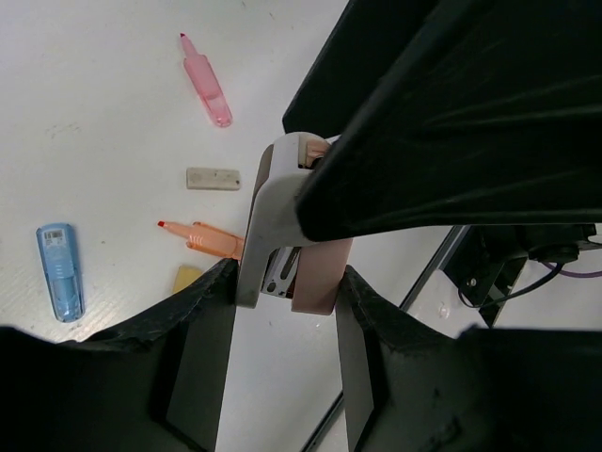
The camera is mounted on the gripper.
From the camera, how far is the pink-and-grey plastic block located at <273, 206>?
A. 10.6 centimetres
B. 5.1 centimetres
C. 2.5 centimetres
D. 1.2 centimetres
-> A
distance from camera to the spot at pixel <146, 220>?
A. 35.7 centimetres
B. 166.1 centimetres
C. 358.5 centimetres
D. 77.0 centimetres
-> A
Compared to the spot at pixel <385, 158>, how much farther from the lens is the spot at pixel <264, 25>?
A. 37.9 centimetres
B. 24.1 centimetres
C. 59.5 centimetres
-> A
From the camera, how far is the spot at pixel <356, 43>?
A. 3.2 centimetres
B. 12.6 centimetres
C. 6.3 centimetres
-> B
